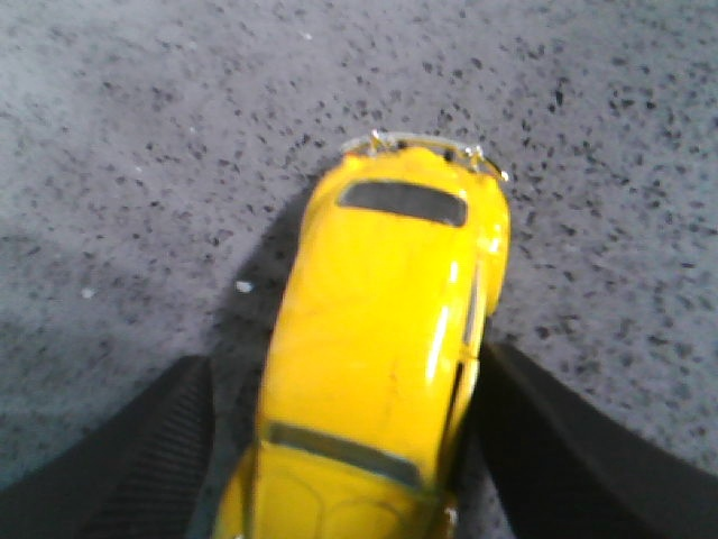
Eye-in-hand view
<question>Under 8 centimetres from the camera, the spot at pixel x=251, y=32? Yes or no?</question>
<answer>No</answer>
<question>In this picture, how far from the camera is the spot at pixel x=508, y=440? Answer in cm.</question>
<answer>9.9</answer>
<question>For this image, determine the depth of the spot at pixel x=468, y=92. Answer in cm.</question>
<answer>15.8</answer>
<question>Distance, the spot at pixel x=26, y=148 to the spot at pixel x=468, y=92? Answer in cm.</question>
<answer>14.1</answer>
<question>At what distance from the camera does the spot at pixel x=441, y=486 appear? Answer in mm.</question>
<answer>103</answer>
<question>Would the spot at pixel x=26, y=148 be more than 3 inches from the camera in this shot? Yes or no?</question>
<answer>Yes</answer>
